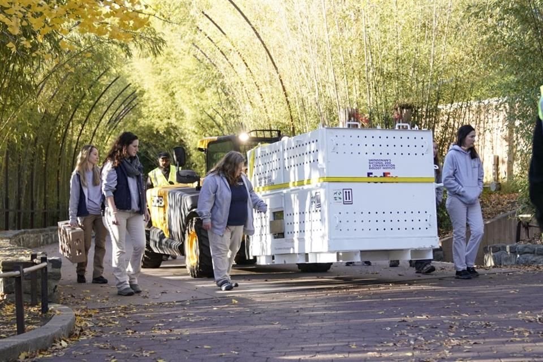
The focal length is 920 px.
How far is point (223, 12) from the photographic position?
22.5 meters

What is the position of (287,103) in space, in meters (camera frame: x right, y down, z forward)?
(0.33, -1.59, 18.81)

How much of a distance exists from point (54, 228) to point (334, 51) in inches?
409

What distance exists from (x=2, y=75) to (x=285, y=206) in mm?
5462

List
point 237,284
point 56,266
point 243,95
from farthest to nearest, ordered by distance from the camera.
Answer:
point 243,95, point 237,284, point 56,266

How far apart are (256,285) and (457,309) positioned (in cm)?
357

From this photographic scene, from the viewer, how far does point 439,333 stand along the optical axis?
7.25 metres

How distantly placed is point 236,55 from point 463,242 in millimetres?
11537

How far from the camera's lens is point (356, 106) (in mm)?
16688

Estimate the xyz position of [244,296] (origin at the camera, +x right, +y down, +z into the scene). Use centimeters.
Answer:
(-30, 130, 1029)

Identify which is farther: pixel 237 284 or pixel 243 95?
pixel 243 95

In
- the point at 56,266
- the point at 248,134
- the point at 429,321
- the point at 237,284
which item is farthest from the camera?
the point at 248,134

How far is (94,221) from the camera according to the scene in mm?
12336

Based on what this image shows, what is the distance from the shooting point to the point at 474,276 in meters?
11.5

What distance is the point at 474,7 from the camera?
1501cm

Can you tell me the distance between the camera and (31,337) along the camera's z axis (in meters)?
7.01

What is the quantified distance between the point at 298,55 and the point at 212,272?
6159 millimetres

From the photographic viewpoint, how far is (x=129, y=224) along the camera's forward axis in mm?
10875

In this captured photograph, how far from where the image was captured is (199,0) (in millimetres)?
22984

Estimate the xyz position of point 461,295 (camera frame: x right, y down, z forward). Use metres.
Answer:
(1.98, 1.20, 9.58)

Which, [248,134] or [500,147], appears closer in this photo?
[248,134]

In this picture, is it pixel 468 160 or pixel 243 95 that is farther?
pixel 243 95

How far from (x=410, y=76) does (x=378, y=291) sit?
7.75 metres
